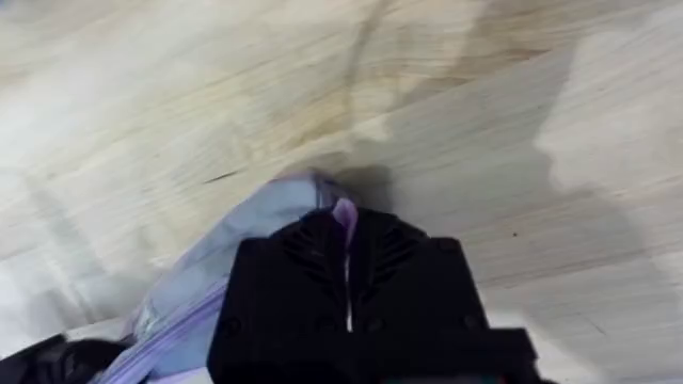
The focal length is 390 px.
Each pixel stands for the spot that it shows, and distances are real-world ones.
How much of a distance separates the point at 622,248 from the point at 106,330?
1.471ft

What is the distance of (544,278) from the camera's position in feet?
0.849

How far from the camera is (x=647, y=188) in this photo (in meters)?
0.228

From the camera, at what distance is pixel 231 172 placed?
302mm

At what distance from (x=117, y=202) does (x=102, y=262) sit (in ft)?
0.227

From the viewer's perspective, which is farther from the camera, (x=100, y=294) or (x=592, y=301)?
(x=100, y=294)

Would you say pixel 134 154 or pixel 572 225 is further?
pixel 134 154

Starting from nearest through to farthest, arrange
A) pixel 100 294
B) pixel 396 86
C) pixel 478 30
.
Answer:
pixel 478 30 < pixel 396 86 < pixel 100 294

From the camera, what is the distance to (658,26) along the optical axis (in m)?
0.207

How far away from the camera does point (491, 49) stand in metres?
0.231

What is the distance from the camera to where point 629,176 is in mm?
229

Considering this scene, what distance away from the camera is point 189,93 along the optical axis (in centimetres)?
29.4

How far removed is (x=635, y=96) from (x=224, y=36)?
0.260 metres

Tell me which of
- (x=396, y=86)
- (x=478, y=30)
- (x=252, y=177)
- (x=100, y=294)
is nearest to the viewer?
(x=478, y=30)

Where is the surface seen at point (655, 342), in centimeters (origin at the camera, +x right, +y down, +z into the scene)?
(19.9, 10.1, 25.1)

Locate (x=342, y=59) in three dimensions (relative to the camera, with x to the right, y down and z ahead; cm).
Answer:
(-0.3, -8.4, 25.6)

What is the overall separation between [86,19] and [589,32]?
349 mm

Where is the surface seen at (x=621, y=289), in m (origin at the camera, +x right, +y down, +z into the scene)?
(0.175, 0.066, 0.247)

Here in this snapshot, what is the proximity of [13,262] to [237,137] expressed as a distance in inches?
11.96

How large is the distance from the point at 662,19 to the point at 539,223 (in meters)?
0.128

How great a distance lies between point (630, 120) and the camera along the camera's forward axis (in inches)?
8.72

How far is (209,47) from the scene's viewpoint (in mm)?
280

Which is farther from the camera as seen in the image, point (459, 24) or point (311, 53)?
point (311, 53)
